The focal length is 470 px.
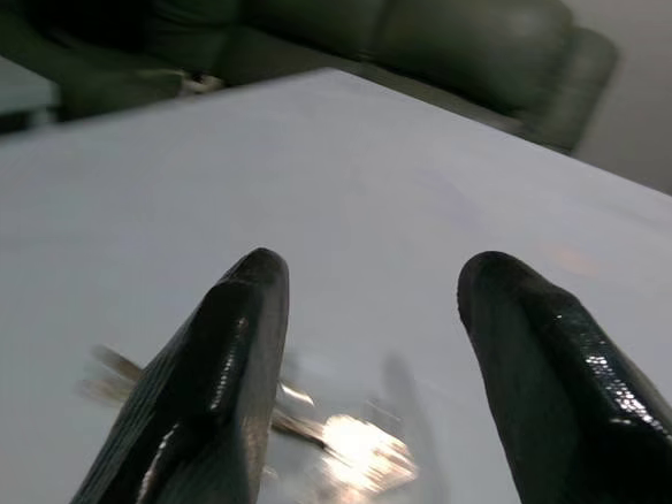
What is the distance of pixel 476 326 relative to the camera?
0.097m

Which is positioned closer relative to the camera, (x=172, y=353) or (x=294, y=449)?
(x=172, y=353)

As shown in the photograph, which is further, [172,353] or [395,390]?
[395,390]

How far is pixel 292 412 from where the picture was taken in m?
0.179

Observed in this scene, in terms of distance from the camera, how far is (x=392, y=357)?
22.1 centimetres

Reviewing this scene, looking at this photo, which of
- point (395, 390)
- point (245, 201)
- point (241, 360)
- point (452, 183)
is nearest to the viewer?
point (241, 360)

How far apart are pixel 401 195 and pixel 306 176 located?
8.0 cm

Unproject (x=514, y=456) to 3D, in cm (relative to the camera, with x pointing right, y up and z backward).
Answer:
(3.0, -3.4, -7.7)

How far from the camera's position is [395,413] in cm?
19.2

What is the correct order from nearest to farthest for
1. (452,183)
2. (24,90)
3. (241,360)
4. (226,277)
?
(241,360) < (226,277) < (452,183) < (24,90)

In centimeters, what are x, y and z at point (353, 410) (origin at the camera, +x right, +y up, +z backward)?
(0.7, -6.4, -18.8)

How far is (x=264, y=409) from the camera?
0.243 ft

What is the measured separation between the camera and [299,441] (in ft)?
0.556

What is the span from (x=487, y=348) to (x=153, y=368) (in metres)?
0.061

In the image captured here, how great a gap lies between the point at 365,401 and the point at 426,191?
251 mm

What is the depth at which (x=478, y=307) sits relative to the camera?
3.82 inches

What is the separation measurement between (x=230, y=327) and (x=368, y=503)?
120 mm

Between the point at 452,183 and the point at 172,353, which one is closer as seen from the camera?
the point at 172,353

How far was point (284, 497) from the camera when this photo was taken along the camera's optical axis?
151 mm

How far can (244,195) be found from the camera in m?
0.313

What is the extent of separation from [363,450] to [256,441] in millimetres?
115

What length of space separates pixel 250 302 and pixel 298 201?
0.258 m

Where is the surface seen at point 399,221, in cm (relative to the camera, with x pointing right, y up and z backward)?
(4.7, 2.2, -34.3)
